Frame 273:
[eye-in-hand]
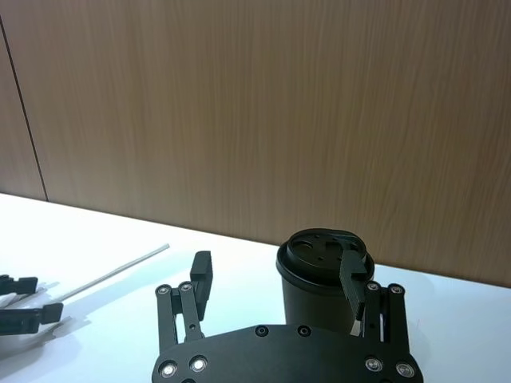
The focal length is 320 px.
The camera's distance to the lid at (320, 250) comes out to 28.5 cm.
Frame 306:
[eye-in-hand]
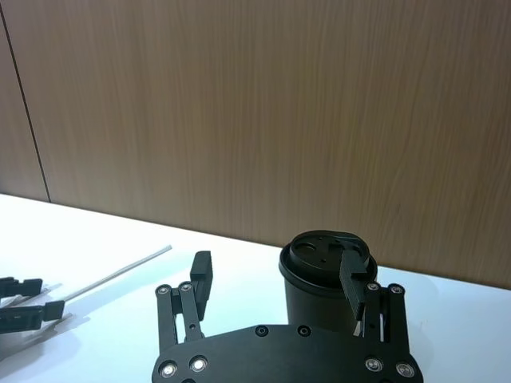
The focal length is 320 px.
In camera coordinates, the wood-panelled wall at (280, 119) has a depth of 42.3 cm.
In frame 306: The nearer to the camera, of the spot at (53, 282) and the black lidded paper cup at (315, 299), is the black lidded paper cup at (315, 299).
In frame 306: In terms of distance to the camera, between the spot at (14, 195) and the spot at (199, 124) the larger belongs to the spot at (14, 195).
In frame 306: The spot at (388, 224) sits 42.8 cm from the camera.
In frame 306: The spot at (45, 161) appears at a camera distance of 59.4 cm.
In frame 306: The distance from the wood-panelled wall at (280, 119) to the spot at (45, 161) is 47.0 cm.
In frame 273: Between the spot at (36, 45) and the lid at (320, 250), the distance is 54.3 cm.
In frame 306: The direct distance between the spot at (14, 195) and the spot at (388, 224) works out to 73.3 cm.
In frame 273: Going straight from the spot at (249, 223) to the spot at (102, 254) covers 22.7 cm.
